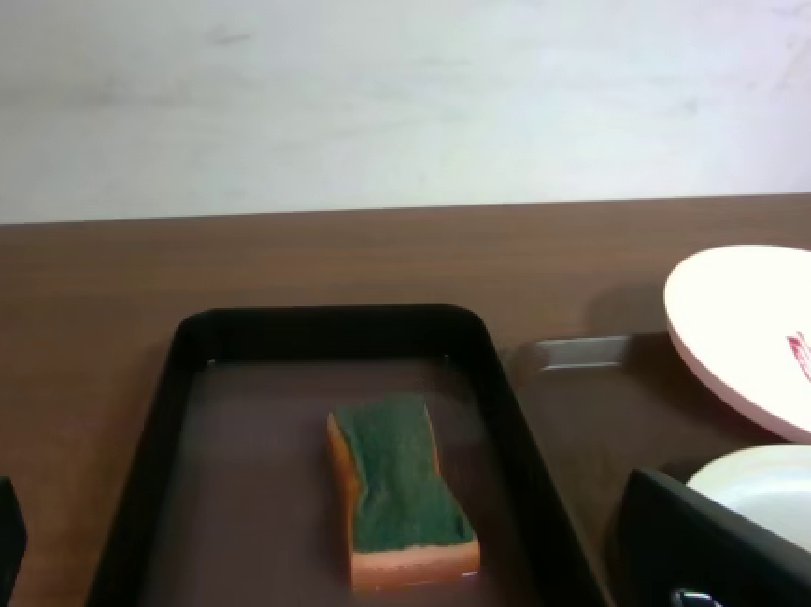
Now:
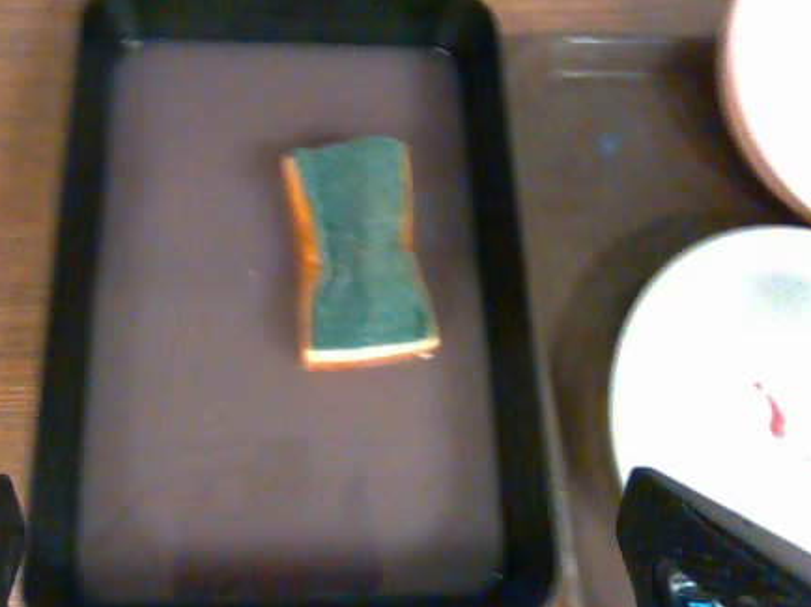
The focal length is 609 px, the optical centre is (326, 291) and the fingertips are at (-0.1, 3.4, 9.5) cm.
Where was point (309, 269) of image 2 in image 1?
[349, 495]
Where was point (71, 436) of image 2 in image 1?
out of view
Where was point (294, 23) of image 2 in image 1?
[335, 342]
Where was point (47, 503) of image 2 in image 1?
out of view
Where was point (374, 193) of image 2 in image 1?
[403, 428]
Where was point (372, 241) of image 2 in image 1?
[404, 461]
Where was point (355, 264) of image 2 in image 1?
[391, 479]
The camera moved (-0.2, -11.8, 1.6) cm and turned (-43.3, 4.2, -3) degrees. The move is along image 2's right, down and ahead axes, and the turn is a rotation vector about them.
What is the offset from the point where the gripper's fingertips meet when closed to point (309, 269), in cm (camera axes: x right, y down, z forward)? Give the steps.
In image 1: (349, 495)
Lens distortion: small
With the camera's turn undone = (349, 495) rotated by (43.3, -4.2, 3) degrees = (304, 10)
Shift in y = 10 − 269 = -259 px
Pixels from centre = 10 − 291 = -281 px
Depth = (focal length × move down − pixels from centre × move ahead) ÷ shift = (609 × (-11.8) − (-281) × 1.6) ÷ (-259) = (-7186.2 − (-449.6)) ÷ (-259) = -6736.6 ÷ (-259) = 26.0 cm
Right of the camera = (x − centre x) × depth ÷ focal length = (309 − 326) × 26.0 ÷ 609 = -0.7 cm
Down from the camera = (y − centre y) × depth ÷ focal length = (269 − 291) × 26.0 ÷ 609 = -0.9 cm
From the fingertips = (right, down, depth) − fingertips = (-0.7, -0.9, 26.0) − (-0.1, 3.4, 9.5) = (-0.6, -4.3, 16.5) cm
Between the fingers? no
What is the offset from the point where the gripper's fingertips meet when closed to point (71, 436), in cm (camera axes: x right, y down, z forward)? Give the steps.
In image 1: out of view, so can't triangulate
Depth ≈ 24.5 cm
Right of the camera = (x − centre x) × depth ÷ focal length = (71 − 326) × 24.5 ÷ 609 = -10.3 cm
Down from the camera = (y − centre y) × depth ÷ focal length = (436 − 291) × 24.5 ÷ 609 = 5.8 cm
From the fingertips = (right, down, depth) − fingertips = (-10.3, 5.8, 24.5) − (-0.1, 3.4, 9.5) = (-10.2, 2.4, 15.0) cm
Between the fingers? no
